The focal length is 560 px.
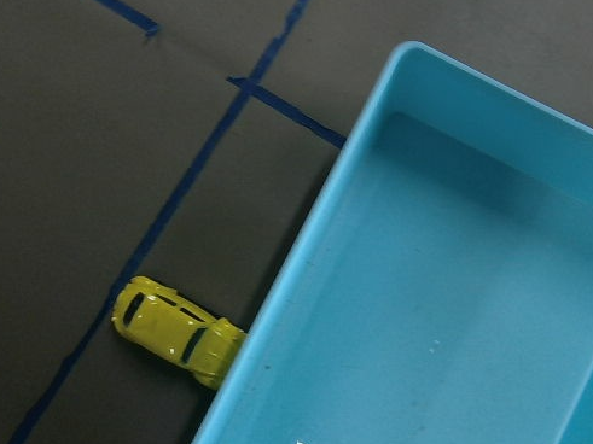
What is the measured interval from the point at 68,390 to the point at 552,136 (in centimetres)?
39.7

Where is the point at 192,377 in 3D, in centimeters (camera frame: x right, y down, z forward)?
(-7.9, 11.9, 42.9)

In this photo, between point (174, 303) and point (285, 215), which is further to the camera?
point (285, 215)

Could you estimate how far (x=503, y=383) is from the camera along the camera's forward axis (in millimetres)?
414

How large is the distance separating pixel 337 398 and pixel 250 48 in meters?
0.283

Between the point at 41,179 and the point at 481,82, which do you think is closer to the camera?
the point at 481,82

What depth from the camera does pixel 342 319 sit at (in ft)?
1.394

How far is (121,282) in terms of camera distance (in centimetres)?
43.8

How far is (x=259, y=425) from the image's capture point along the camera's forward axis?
0.421 meters

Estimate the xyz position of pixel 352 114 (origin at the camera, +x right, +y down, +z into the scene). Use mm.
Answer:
(44, -86, 442)

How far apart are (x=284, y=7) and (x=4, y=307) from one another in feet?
1.064

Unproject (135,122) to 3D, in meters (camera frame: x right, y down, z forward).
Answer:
(-0.128, -0.080, 0.450)

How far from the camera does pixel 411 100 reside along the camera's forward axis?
16.33 inches

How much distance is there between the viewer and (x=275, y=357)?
16.73 inches

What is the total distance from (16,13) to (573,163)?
0.448 m

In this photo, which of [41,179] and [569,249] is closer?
[569,249]

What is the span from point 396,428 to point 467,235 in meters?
0.155

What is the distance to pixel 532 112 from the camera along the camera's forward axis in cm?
35.1

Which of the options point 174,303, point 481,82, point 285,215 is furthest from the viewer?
point 285,215

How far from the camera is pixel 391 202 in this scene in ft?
1.415

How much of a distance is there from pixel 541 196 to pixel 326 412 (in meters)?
0.233

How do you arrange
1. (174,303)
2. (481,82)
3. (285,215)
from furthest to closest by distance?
(285,215), (174,303), (481,82)

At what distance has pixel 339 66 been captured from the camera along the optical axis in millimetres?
446
